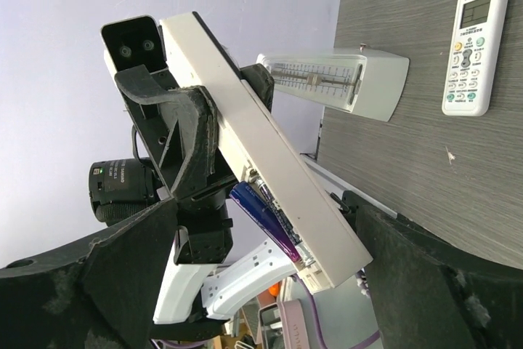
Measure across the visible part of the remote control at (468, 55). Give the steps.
True span ≈ 4.7 cm
Opposite edges: (450, 53), (496, 60)
Span in pixels = √((496 - 450)² + (60 - 53)²) = 47 px
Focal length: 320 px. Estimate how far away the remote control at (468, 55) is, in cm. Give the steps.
Depth = focal length × true span / span in pixels = 320 × 4.7 / 47 = 32.0 cm
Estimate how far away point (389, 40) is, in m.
0.467
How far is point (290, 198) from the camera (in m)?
0.126
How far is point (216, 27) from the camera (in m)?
0.605
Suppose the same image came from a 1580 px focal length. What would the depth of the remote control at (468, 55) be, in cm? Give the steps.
Depth = focal length × true span / span in pixels = 1580 × 4.7 / 47 = 158.0 cm
